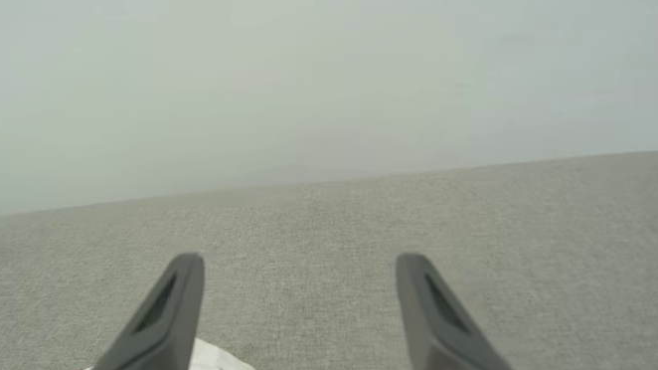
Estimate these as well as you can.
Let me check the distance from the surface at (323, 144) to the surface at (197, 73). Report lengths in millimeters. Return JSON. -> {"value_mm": 181}
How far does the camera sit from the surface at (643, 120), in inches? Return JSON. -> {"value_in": 23.9}
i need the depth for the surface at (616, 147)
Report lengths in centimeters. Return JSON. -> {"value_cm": 62.2}
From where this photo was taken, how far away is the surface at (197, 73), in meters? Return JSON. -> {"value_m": 0.606}
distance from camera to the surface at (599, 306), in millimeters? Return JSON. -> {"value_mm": 274}
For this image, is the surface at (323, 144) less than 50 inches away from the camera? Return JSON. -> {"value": true}
